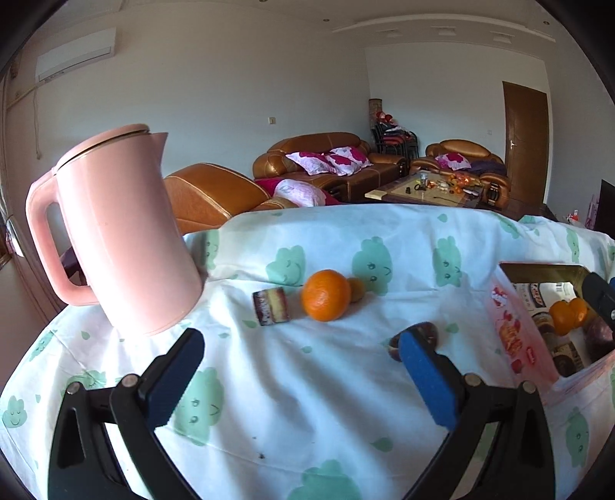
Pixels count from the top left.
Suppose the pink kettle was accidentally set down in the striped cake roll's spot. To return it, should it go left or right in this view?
Left
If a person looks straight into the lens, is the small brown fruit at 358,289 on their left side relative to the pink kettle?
Yes
